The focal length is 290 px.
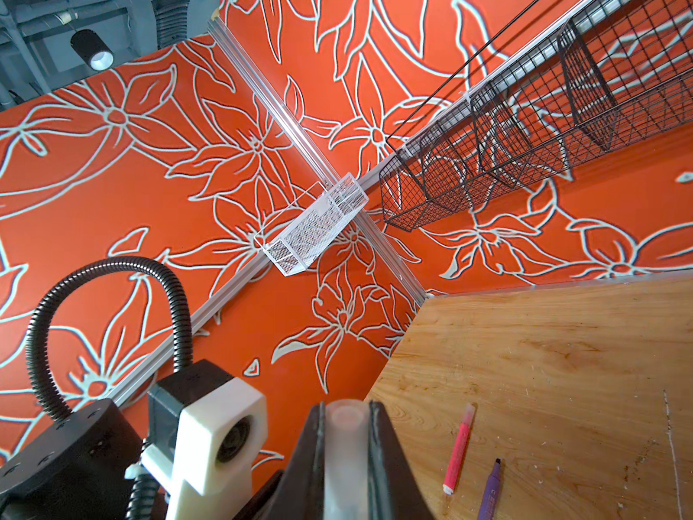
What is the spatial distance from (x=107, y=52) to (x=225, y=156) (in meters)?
2.066

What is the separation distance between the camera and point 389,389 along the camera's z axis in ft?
2.347

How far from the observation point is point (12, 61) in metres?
1.817

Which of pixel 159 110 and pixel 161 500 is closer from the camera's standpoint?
pixel 161 500

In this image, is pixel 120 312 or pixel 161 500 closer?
pixel 161 500

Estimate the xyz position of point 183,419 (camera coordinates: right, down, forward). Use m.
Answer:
(-0.067, 0.061, 0.122)

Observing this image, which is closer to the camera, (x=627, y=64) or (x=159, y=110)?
(x=627, y=64)

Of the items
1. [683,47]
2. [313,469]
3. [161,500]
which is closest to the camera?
[313,469]

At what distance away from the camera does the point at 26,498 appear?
147mm

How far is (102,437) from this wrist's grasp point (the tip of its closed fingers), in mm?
162

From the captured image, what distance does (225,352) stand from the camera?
0.664 m

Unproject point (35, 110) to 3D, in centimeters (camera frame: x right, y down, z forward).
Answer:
(-61.3, -27.6, 56.6)

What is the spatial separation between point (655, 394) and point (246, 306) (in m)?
0.711

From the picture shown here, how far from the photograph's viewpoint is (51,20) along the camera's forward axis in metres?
1.770

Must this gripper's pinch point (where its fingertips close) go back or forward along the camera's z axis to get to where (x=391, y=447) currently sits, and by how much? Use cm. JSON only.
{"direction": "back", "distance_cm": 2.3}

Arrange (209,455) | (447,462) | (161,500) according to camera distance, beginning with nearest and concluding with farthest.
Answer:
(209,455), (161,500), (447,462)

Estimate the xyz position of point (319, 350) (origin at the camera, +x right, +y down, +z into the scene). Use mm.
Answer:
(-71, 222, 776)

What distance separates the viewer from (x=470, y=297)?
29.97 inches

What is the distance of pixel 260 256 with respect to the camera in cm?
72.6

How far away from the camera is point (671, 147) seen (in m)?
0.387

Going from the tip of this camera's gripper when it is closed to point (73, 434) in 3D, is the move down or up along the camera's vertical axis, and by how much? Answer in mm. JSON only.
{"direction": "down", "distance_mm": 43}

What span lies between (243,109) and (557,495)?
94.0 centimetres

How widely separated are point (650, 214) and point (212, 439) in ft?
2.080

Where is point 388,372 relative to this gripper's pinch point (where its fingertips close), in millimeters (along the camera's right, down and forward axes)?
(110, 227, 674)

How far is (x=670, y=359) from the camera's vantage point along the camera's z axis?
1.235ft

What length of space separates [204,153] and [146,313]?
36.9 centimetres

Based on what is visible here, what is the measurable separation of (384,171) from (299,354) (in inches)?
18.70
